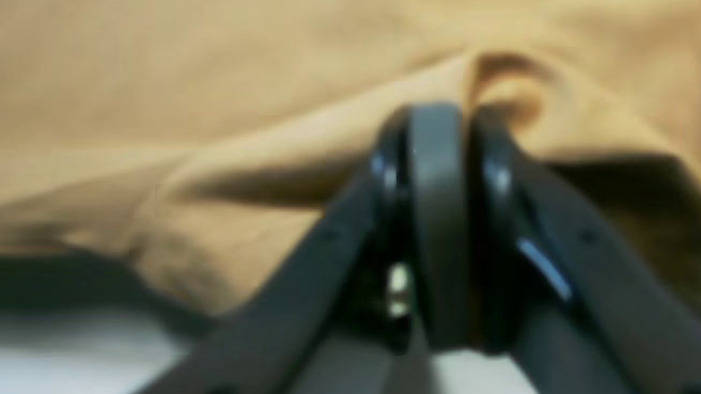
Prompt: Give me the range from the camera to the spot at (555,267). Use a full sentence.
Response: The distance between the camera and the spot at (555,267) comes out to 7.5 centimetres.

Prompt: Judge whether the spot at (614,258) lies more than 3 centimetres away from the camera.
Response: yep

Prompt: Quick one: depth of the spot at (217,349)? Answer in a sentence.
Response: From where the picture was taken, the spot at (217,349) is about 6.9 centimetres away.

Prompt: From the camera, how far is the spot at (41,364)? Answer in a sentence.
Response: Seen from the camera, the spot at (41,364) lies at a depth of 25.3 centimetres.

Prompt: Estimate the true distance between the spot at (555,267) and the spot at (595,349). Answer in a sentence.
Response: The spot at (555,267) and the spot at (595,349) are 1.5 centimetres apart.

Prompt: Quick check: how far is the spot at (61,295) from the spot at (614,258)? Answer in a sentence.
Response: The direct distance between the spot at (61,295) and the spot at (614,258) works out to 23.3 centimetres.

